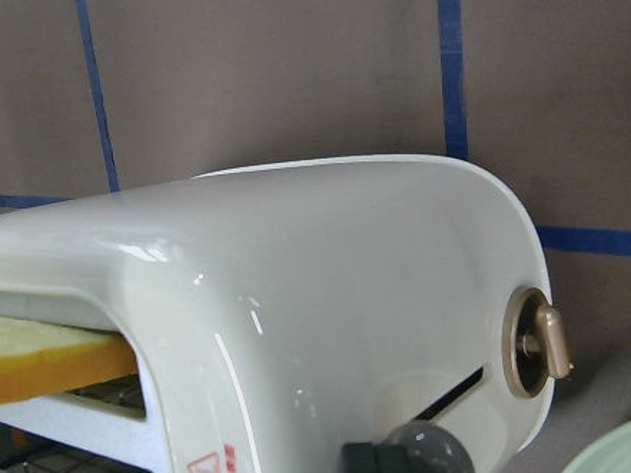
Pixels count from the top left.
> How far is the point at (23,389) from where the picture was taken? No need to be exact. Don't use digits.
eighteen centimetres
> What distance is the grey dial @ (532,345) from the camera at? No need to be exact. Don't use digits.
twenty-three centimetres
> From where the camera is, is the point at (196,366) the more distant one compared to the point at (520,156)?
nope
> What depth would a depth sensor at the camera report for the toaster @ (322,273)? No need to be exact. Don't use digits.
seventeen centimetres
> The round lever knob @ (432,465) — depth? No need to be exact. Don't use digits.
fifteen centimetres
